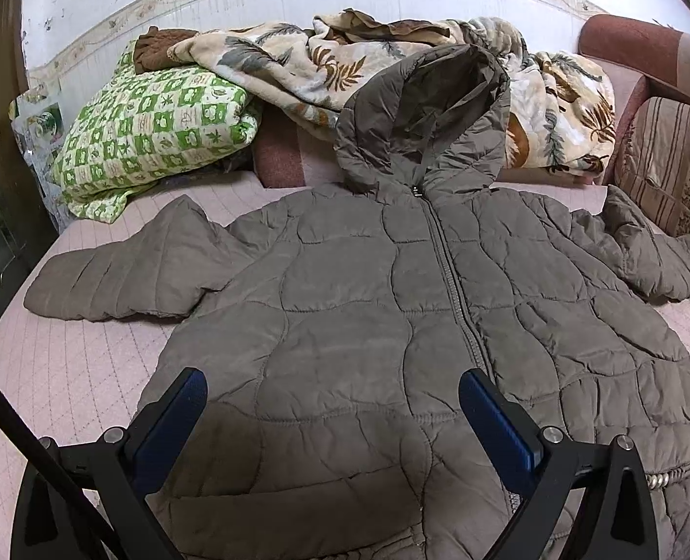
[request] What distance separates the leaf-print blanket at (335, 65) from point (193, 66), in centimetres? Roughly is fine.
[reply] Approx. 27 cm.
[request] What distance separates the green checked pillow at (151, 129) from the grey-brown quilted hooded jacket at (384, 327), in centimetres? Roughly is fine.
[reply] Approx. 49 cm.
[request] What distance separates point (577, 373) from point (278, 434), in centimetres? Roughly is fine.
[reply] Approx. 22 cm.
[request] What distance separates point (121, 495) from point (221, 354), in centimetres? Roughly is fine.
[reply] Approx. 17 cm.
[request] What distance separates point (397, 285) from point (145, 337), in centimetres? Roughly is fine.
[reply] Approx. 26 cm.
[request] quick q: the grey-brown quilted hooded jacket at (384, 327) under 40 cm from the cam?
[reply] Yes.
